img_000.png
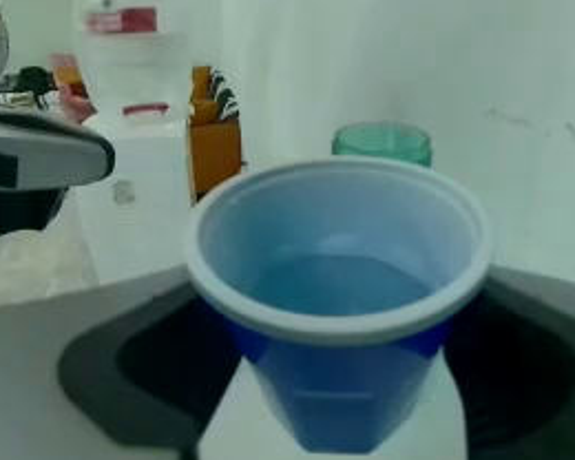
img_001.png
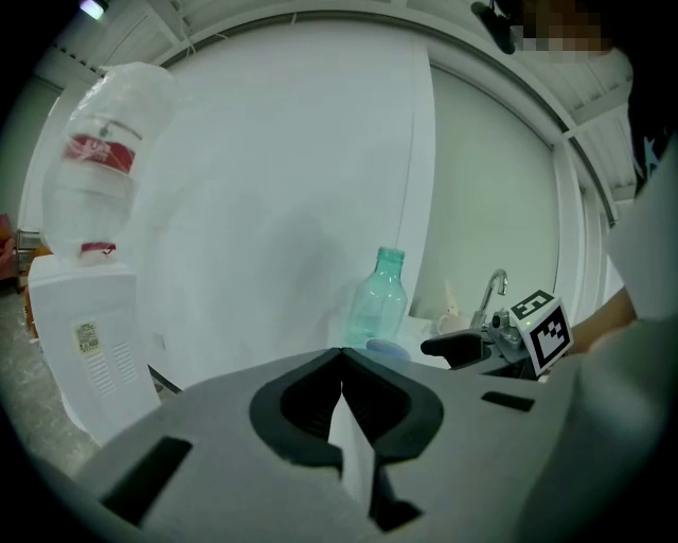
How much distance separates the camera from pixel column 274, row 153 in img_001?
46.1 cm

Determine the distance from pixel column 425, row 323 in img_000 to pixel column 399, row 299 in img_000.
4.6 cm

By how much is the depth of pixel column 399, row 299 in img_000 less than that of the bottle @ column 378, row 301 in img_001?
21.5 cm

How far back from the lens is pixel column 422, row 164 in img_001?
46.0 cm

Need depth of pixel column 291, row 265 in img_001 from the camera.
48.3 cm

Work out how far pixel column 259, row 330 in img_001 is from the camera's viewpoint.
50.0 cm

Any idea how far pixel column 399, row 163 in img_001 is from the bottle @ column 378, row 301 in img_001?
46.0 cm

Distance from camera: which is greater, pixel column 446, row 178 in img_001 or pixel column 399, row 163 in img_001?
pixel column 446, row 178 in img_001

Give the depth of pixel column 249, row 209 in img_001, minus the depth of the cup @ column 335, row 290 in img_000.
33.7 cm

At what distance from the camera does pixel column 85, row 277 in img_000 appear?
157.0 cm

